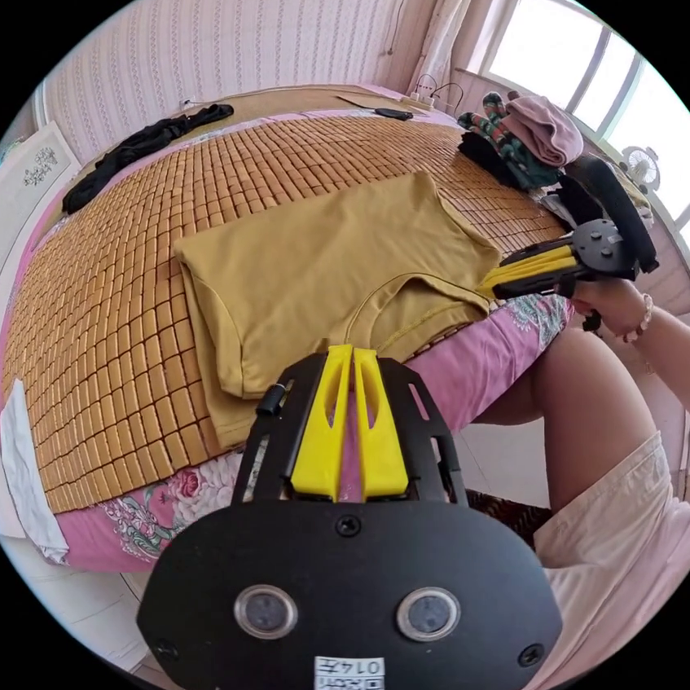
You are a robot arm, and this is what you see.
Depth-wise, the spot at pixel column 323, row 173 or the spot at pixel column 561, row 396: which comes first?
spot at pixel column 561, row 396
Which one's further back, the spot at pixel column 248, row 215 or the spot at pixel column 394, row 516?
spot at pixel column 248, row 215
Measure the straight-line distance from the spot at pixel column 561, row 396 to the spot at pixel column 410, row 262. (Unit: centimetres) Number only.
35.1
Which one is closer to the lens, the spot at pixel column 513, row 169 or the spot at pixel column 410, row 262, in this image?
spot at pixel column 410, row 262
